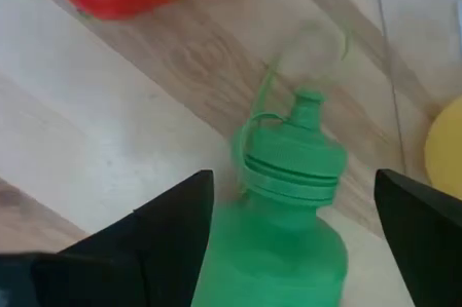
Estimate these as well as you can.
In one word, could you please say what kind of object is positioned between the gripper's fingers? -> Bottle
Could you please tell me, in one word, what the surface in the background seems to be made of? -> Wood
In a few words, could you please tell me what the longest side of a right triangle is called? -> The hypotenuse
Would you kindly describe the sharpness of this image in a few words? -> Soft and somewhat blurry
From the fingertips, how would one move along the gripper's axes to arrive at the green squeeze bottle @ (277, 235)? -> Left by 0.6 cm, down by 4.0 cm and forward by 2.4 cm
